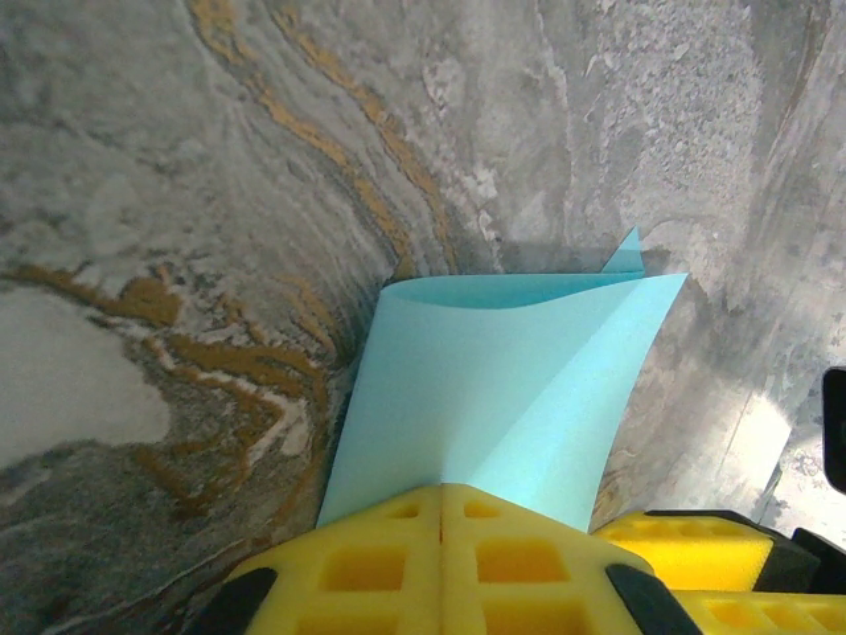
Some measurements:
1. Along the approach vector, what's the offset from the TCP to the light blue paper plane near [495, 382]?
1cm
2. Is the gripper currently to the right of the light blue paper plane near [495, 382], so that it must move left? (Y/N)
N
3. What's the image-vertical offset of the light blue paper plane near [495, 382] from the gripper's line in the wrist camera?
Up by 2cm
